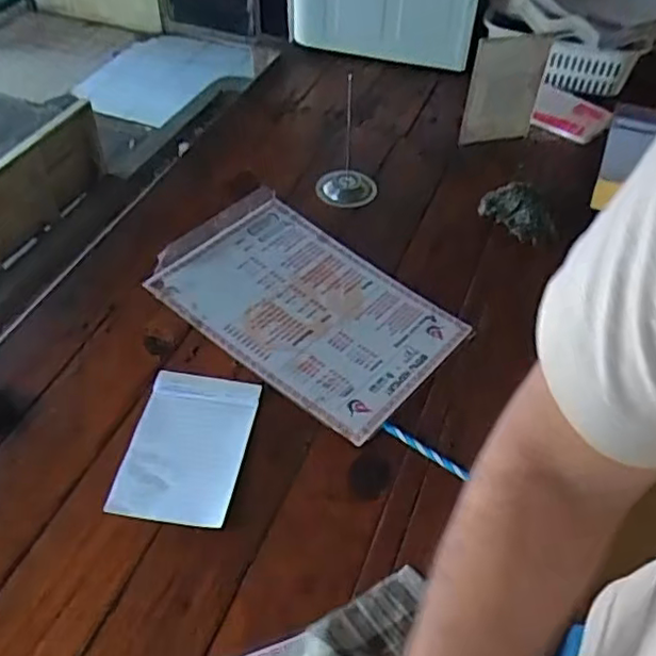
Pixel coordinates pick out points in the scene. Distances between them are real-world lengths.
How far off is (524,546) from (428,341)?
1.245 feet

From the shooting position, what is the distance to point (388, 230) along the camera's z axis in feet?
2.837

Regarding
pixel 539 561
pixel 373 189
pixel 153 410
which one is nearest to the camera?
pixel 539 561

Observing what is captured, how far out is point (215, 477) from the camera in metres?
0.590

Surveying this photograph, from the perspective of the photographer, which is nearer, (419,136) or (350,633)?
(350,633)

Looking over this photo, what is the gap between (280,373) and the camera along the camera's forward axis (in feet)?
2.178

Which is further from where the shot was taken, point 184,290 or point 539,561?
point 184,290

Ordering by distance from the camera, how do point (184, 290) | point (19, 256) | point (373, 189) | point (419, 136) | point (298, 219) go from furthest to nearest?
point (19, 256) → point (419, 136) → point (373, 189) → point (298, 219) → point (184, 290)

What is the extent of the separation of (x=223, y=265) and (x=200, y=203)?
0.751ft

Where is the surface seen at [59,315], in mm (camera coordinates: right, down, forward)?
(-295, -13, 724)

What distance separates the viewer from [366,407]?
0.641 meters

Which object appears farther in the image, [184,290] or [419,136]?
[419,136]

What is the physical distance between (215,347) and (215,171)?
349mm

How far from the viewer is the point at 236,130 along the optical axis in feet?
3.224

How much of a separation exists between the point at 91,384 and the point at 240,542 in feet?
0.752

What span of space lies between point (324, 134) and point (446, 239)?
0.962 ft

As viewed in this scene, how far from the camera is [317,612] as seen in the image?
20.30 inches

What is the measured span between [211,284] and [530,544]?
1.566ft

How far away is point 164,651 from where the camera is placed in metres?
0.486

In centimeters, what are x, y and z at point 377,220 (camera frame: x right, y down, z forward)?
(6.5, -13.9, 88.0)

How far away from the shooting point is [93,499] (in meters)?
0.573

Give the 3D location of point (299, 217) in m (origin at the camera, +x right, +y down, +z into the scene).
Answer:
(-0.035, -0.135, 0.831)

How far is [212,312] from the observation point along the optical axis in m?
0.702
